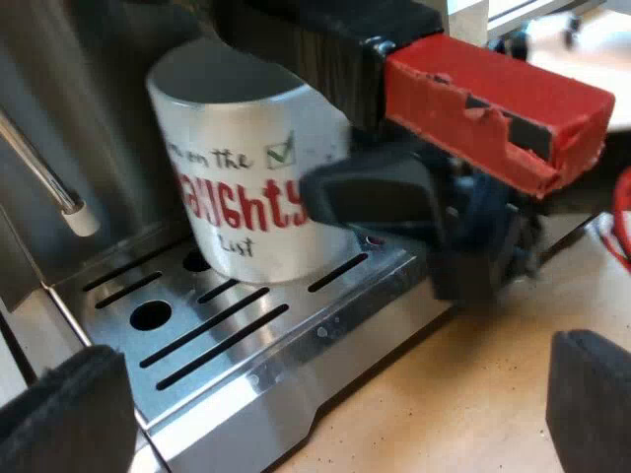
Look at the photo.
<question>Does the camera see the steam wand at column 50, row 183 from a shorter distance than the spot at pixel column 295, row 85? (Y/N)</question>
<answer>N.</answer>
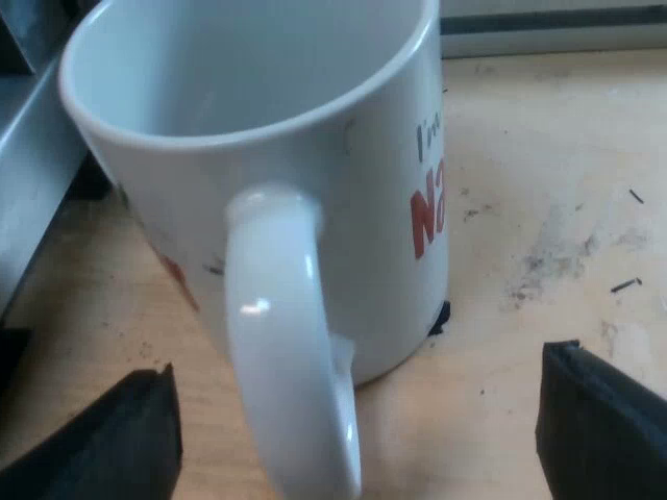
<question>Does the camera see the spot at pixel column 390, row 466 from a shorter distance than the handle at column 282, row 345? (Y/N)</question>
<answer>N.</answer>
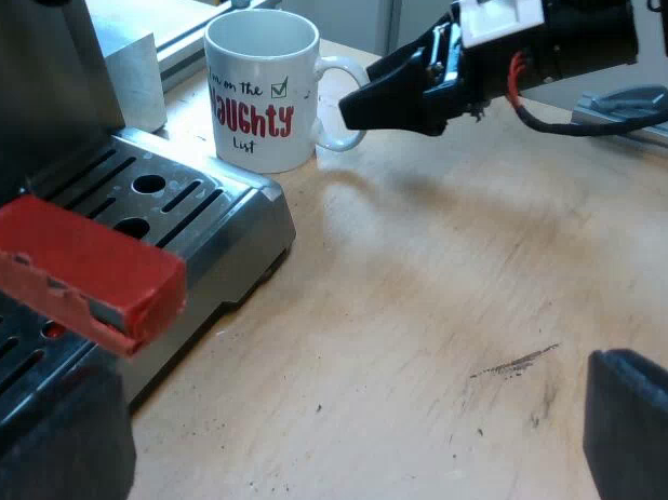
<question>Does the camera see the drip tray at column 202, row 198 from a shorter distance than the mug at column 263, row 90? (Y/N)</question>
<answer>Y.</answer>
